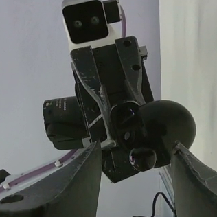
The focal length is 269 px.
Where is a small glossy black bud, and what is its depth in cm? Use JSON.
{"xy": [142, 156], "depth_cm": 15.4}
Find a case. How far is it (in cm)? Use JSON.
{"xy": [161, 123], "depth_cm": 14.9}
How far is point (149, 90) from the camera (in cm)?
26.0
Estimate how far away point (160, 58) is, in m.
0.771
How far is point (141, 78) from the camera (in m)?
0.259
